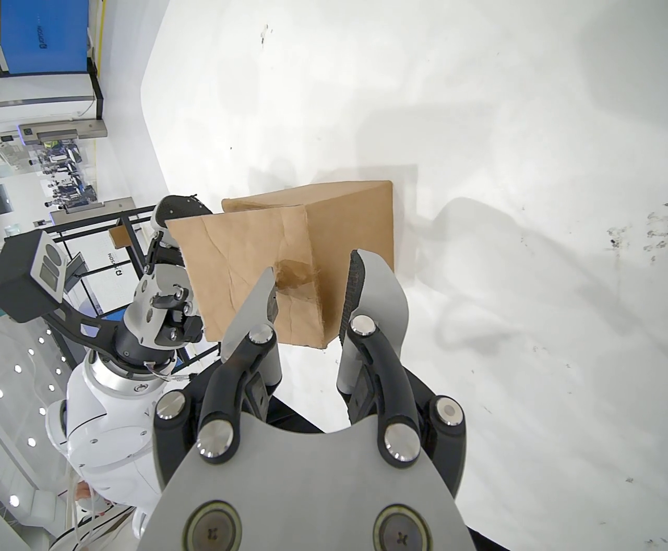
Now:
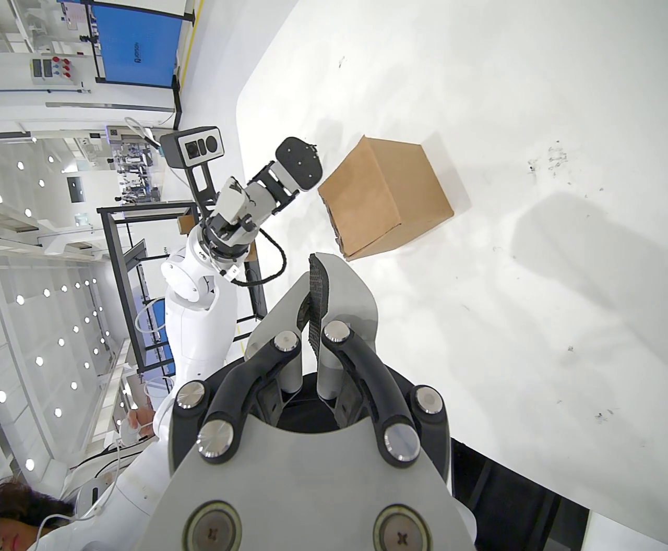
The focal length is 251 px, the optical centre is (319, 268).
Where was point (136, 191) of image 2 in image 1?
[68, 191]
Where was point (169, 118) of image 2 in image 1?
[90, 107]
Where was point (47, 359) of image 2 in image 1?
[6, 394]
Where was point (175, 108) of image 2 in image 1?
[94, 96]
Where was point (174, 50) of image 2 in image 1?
[84, 29]
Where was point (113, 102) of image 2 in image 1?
[23, 97]
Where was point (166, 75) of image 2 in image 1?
[79, 59]
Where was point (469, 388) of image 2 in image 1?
[486, 489]
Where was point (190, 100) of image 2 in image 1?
[111, 84]
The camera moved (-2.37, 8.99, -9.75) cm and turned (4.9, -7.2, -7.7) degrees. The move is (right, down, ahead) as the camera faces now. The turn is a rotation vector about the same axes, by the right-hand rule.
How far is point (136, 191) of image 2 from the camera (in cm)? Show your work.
In image 1: (68, 191)
Lens distortion: too large to triangulate
Depth ≈ 438.3 cm
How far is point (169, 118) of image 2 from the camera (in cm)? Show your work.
In image 1: (90, 107)
Lens distortion: too large to triangulate
Depth ≈ 398.1 cm
